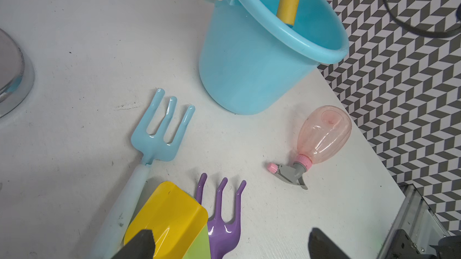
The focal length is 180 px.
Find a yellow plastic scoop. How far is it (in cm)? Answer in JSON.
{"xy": [171, 214], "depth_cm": 22.5}
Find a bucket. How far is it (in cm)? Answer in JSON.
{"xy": [259, 55], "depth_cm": 24.2}
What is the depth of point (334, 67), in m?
0.638
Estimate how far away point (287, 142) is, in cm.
39.5
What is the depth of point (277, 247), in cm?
28.1
